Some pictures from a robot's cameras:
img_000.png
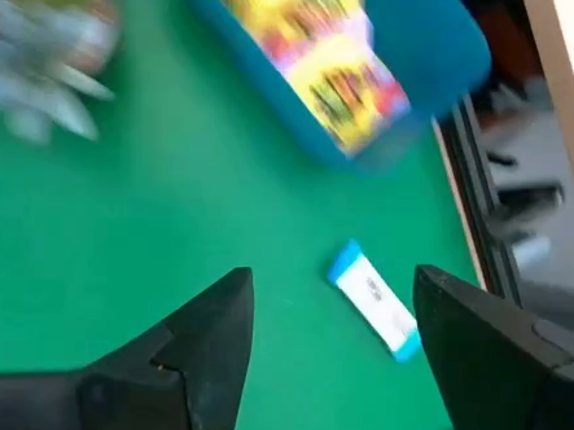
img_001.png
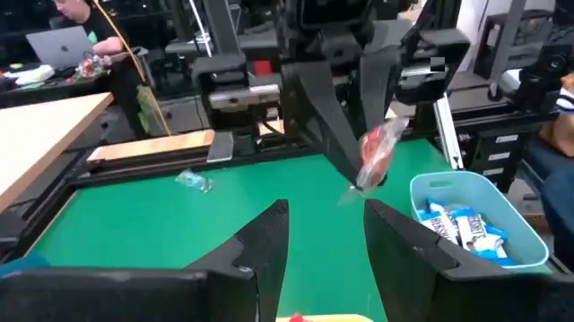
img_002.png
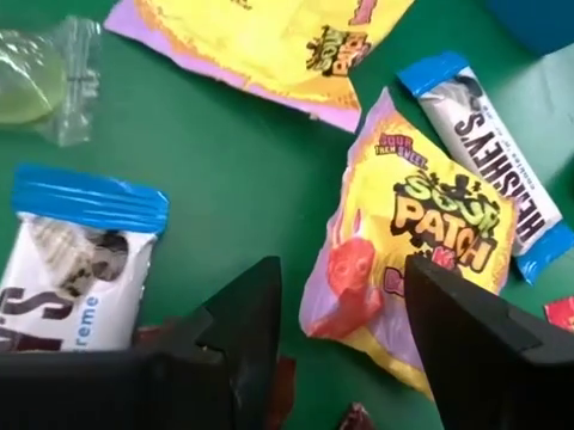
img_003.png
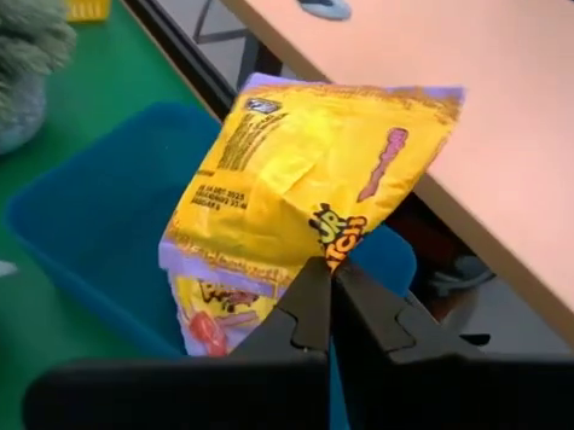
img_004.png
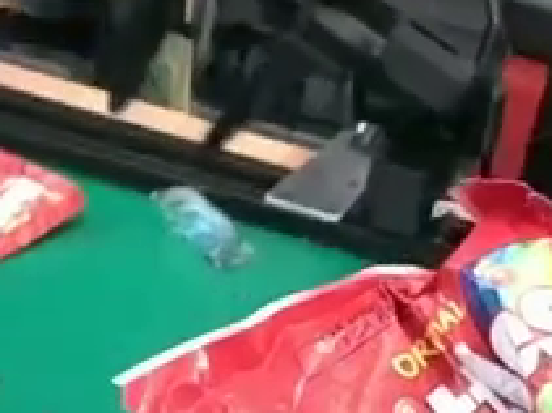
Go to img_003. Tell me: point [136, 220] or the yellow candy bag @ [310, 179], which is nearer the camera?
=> the yellow candy bag @ [310, 179]
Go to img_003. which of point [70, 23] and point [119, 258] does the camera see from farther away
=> point [70, 23]
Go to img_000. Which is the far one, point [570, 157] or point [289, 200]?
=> point [570, 157]
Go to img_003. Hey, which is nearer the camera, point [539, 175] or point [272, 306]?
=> point [272, 306]
